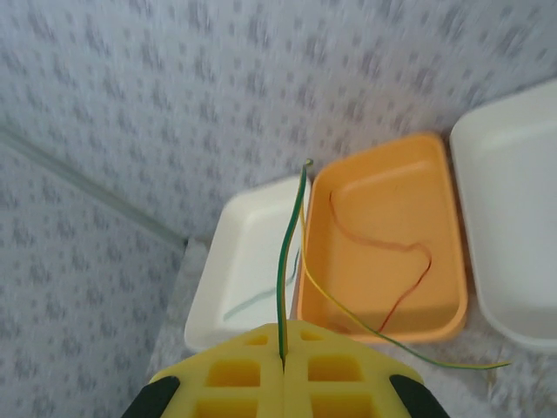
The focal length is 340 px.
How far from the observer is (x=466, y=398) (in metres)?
0.413

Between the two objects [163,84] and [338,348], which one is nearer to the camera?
[338,348]

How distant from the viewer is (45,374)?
2.278ft

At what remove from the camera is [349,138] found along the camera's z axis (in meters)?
0.635

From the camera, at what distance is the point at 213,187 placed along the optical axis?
2.675 ft

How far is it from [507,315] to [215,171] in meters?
0.593

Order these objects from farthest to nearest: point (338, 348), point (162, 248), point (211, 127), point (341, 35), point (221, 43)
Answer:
point (162, 248)
point (211, 127)
point (221, 43)
point (341, 35)
point (338, 348)

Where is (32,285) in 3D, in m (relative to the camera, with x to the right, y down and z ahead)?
(-0.526, 0.161, 0.715)

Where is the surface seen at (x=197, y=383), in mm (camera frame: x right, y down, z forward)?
(-15, 32, 62)

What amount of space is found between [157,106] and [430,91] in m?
0.477

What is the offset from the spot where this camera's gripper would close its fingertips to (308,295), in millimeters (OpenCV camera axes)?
(47, 108, 471)

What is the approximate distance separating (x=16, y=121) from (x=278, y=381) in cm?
88.7

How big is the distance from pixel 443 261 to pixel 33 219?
0.830 m

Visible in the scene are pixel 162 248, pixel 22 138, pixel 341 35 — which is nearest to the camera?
pixel 341 35

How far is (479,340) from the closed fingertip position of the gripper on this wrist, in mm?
450

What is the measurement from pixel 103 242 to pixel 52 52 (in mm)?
461

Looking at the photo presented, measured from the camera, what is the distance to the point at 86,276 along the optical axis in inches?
31.77

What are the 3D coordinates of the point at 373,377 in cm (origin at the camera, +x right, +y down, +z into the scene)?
(1.7, 3.1, 6.2)

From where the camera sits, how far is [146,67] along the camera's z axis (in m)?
0.566

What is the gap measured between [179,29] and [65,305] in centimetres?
63.9

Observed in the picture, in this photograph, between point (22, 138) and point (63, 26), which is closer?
point (63, 26)

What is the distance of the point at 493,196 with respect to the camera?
20.51 inches

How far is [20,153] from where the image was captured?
75.7 centimetres

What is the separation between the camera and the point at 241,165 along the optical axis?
0.736 metres

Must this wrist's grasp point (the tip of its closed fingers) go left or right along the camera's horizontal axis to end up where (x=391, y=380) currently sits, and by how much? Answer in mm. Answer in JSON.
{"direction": "right", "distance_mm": 19}

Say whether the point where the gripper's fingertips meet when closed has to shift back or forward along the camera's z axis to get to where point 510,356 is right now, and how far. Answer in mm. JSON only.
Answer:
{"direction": "forward", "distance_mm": 315}

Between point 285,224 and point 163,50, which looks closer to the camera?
point 163,50
